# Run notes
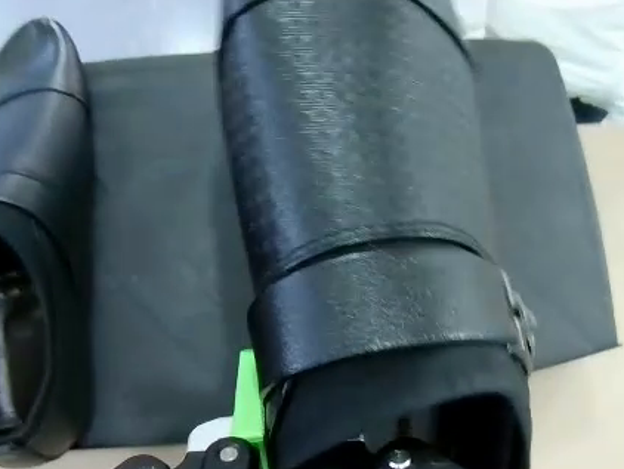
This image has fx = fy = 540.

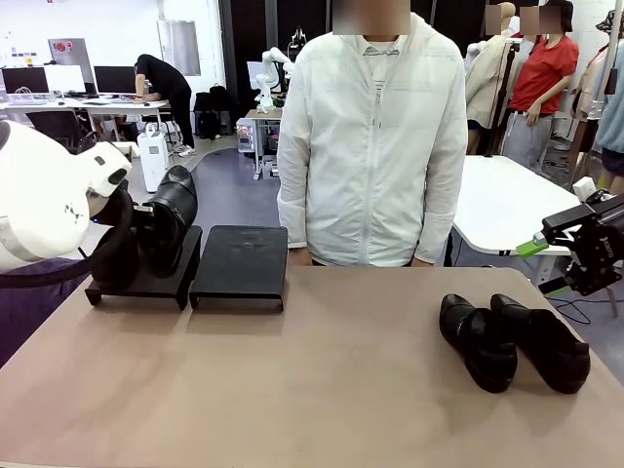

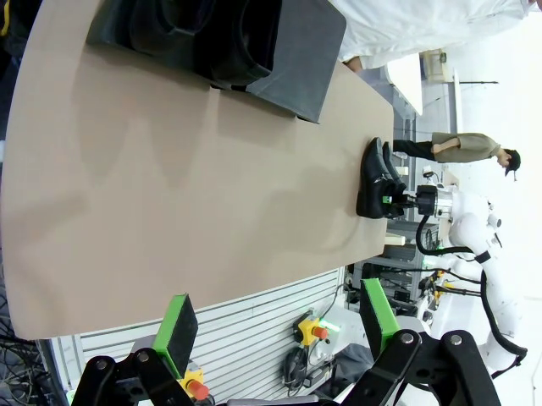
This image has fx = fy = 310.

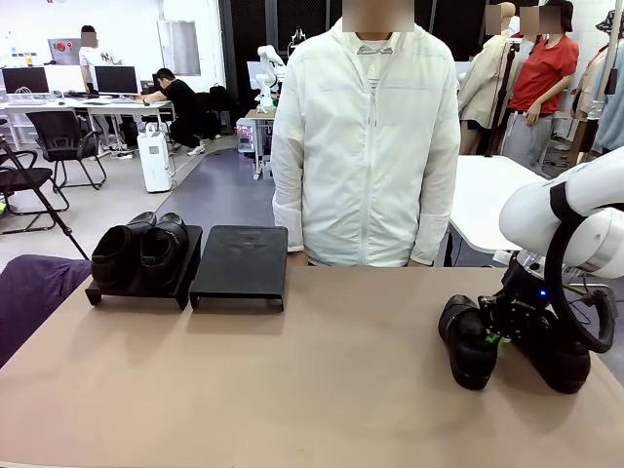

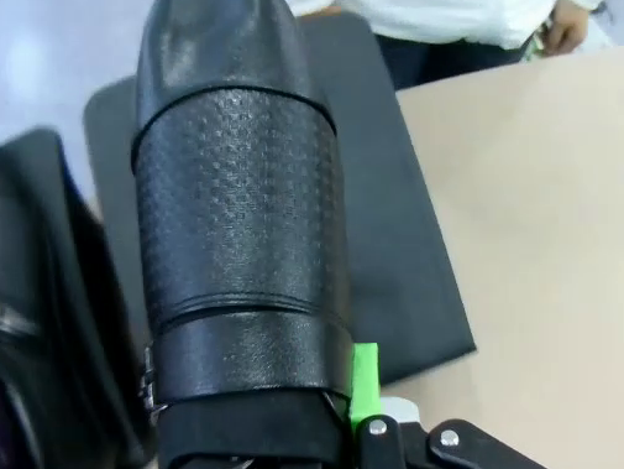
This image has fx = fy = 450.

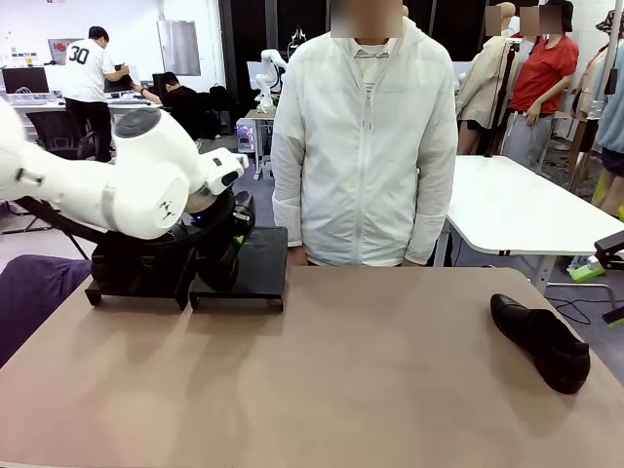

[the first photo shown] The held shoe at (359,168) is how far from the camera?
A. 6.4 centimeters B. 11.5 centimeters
B. 11.5 centimeters
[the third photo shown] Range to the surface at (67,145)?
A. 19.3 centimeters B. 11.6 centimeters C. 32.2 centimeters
C. 32.2 centimeters
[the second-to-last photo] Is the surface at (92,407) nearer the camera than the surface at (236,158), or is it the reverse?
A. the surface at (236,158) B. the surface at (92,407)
A. the surface at (236,158)
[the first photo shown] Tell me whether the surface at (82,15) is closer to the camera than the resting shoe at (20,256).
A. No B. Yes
A. No
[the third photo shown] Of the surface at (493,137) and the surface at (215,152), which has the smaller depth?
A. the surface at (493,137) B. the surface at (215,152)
B. the surface at (215,152)
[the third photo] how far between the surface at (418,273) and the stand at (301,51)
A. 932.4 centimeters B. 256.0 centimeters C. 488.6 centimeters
B. 256.0 centimeters
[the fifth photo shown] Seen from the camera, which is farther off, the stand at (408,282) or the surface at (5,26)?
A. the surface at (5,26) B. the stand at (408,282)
A. the surface at (5,26)
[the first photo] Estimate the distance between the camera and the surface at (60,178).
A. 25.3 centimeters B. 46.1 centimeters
A. 25.3 centimeters
